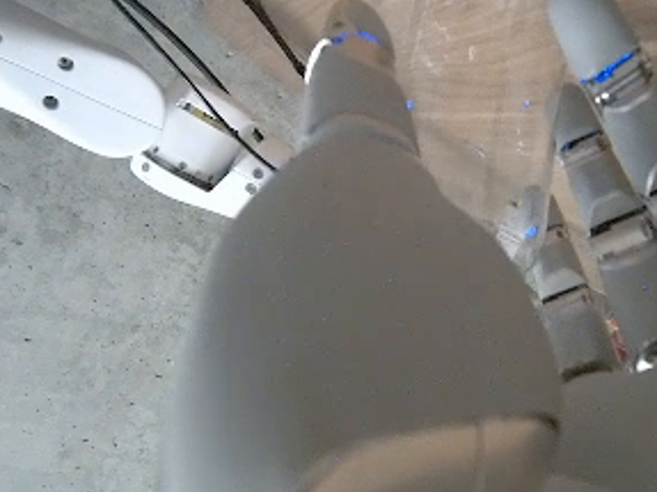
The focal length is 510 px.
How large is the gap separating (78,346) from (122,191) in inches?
9.53

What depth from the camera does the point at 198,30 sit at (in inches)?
34.43

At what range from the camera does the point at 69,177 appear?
88.8 cm

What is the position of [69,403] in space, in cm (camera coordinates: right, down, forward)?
(-40.1, 23.6, 95.4)

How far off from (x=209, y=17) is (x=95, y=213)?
0.338 meters

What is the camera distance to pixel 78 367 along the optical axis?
945 mm

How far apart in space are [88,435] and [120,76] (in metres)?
0.746

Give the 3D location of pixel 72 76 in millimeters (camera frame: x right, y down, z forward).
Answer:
(-158, -101, 379)

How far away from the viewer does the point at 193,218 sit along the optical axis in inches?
36.81

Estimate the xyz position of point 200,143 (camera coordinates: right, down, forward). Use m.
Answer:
(-0.092, -0.072, 0.423)

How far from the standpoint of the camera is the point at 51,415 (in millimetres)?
951

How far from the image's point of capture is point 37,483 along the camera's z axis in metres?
0.969

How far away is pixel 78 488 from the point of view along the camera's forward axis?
98.4 centimetres

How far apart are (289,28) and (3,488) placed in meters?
0.846

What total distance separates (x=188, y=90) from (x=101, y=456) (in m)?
0.767

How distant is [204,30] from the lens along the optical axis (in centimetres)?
87.7

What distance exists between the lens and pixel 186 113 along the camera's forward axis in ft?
1.346
